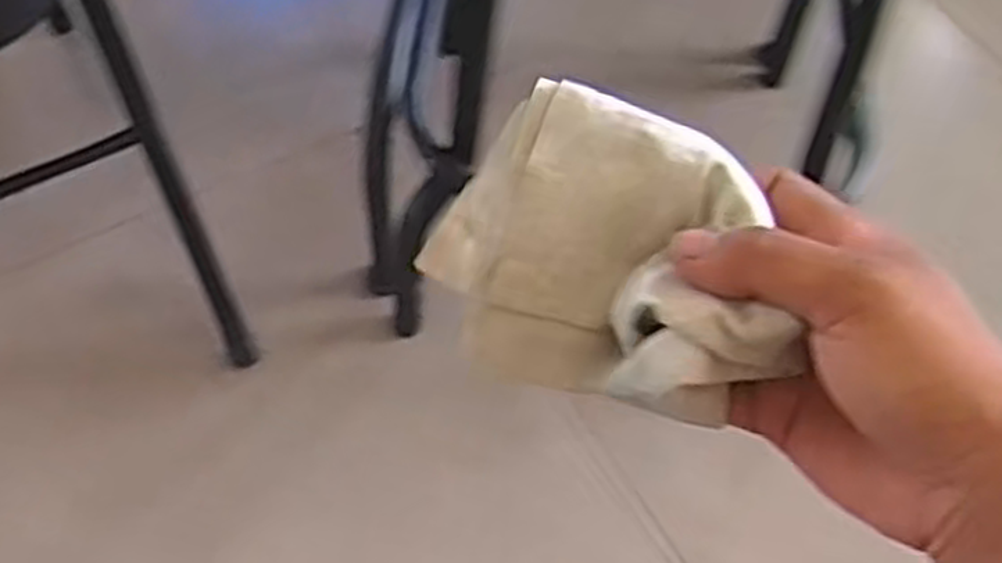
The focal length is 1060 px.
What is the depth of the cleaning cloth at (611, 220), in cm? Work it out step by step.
Edge pixels: (443, 212), (807, 363)
Actual size ≈ 13.8 cm
Size in pixels = √((807 − 443)² + (363 − 212)²) = 394 px
Distance = focal length × actual size / size in pixels = 1060 × 13.8 / 394 = 37.1 cm
